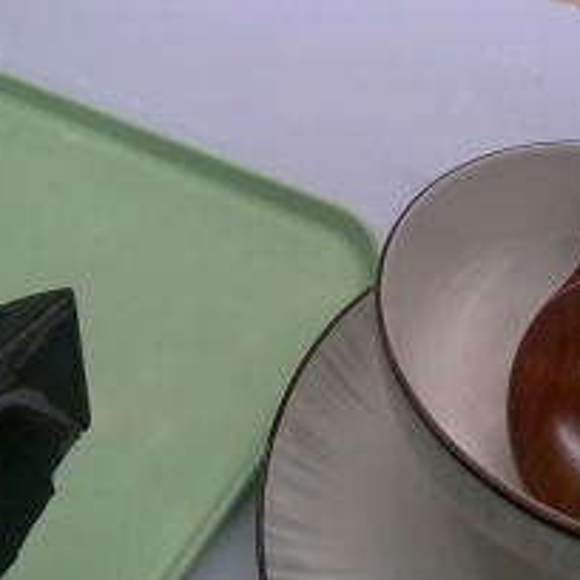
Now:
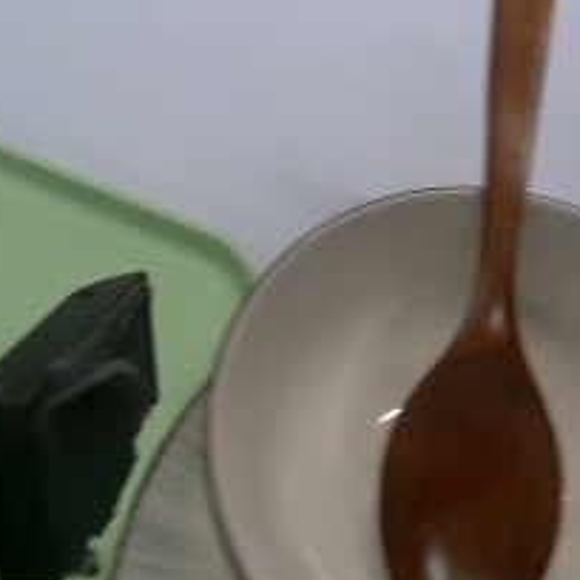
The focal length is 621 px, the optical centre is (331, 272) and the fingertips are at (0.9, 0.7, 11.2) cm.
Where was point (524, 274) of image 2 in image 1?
out of view
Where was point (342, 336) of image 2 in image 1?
[466, 278]
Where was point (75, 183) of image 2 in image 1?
[213, 162]
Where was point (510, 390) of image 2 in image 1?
out of view
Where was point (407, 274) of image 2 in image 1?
[531, 219]
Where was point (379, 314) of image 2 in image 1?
[501, 261]
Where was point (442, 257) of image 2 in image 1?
[561, 206]
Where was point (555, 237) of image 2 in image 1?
out of view
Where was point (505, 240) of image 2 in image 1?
out of view
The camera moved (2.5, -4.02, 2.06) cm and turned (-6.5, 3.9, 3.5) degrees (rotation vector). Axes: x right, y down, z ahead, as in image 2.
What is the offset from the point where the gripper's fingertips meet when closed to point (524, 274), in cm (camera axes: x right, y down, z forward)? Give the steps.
Match in image 1: out of view, so can't triangulate
Estimated depth ≈ 15.7 cm
Right of the camera = (x - centre x) × depth / focal length = (524 - 331) × 15.7 / 621 = 4.9 cm
Down from the camera = (y - centre y) × depth / focal length = (274 - 272) × 15.7 / 621 = 0.1 cm
From the fingertips = (right, down, depth) - fingertips = (4.9, 0.1, 15.7) - (0.9, 0.7, 11.2) = (4.0, -0.6, 4.5) cm
Between the fingers? no
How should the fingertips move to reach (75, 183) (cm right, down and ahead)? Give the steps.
Match in image 1: (213, 162)
Lens distortion: small
Corrected for the turn = (213, 162) rotated by (6.5, -3.9, -3.5) degrees = (156, 94)
Shift in y = 94 - 183 = -89 px
Pixels from centre = 94 - 272 = -178 px
Depth = (focal length × move down - pixels from centre × move ahead) / shift = (621 × (-4.02) - (-178) × 2.06) / (-89) = (-2496.42 - (-366.68)) / (-89) = -2129.74 / (-89) = 23.9 cm
Right of the camera = (x - centre x) × depth / focal length = (75 - 331) × 23.9 / 621 = -9.9 cm
Down from the camera = (y - centre y) × depth / focal length = (183 - 272) × 23.9 / 621 = -3.4 cm
From the fingertips = (right, down, depth) - fingertips = (-9.9, -3.4, 23.9) - (0.9, 0.7, 11.2) = (-10.8, -4.1, 12.7) cm
Between the fingers? no
